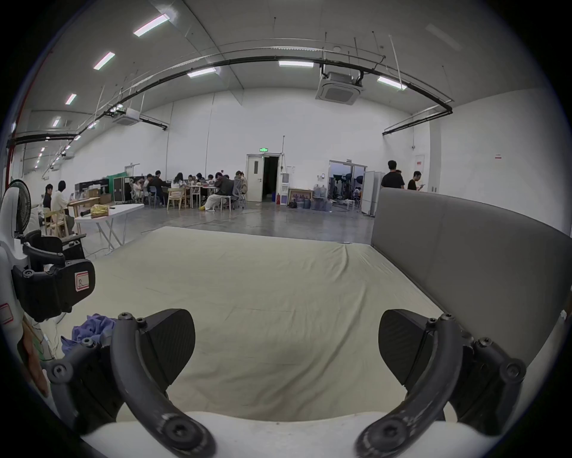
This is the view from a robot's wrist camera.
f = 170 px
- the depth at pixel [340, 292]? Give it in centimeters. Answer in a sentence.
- Pixel [340, 292] is at a depth of 71.6 cm.
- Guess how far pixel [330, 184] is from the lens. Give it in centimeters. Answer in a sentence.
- The camera is separated from pixel [330, 184] by 714.5 cm.
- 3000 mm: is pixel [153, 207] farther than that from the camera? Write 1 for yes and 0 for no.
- 1
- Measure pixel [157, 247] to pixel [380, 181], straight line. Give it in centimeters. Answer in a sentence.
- The distance of pixel [157, 247] from pixel [380, 181] is about 685.3 cm.
